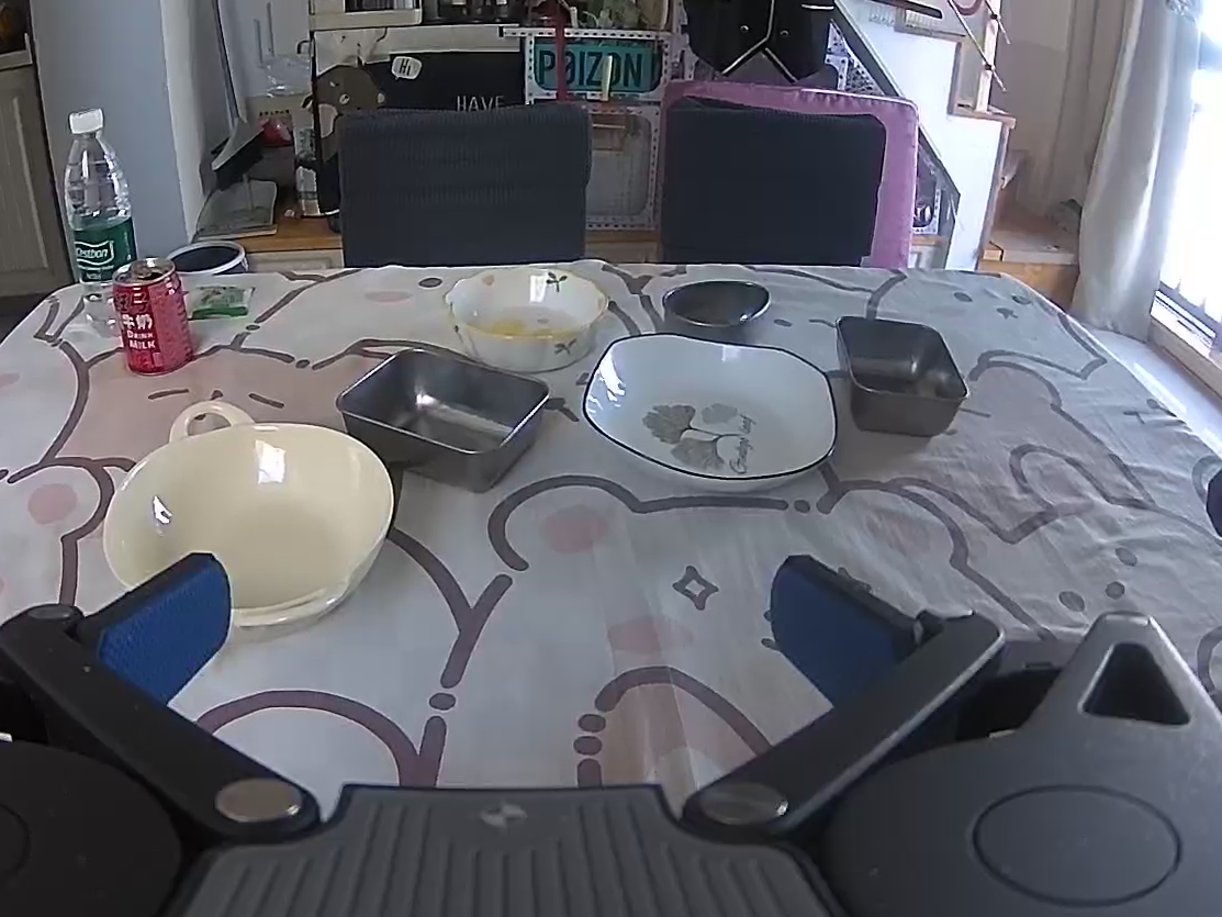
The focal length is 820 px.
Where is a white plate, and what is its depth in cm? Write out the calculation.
Position in the image: (710, 410)
Edges: (585, 394), (835, 427)
Span in pixels = sqrt((835 - 585)**2 + (427 - 394)**2) = 252 px
Real span ~ 19.5 cm
Distance from the camera = focal length * real span / span in pixels = 820 * 19.5 / 252 = 63.5 cm
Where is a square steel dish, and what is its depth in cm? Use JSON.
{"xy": [443, 412], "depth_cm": 64.7}
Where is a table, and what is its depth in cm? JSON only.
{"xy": [722, 612], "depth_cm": 46.3}
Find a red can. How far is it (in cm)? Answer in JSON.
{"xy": [152, 317], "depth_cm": 67.3}
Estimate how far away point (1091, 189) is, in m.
2.38
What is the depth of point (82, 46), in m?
2.01
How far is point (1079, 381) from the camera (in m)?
0.68
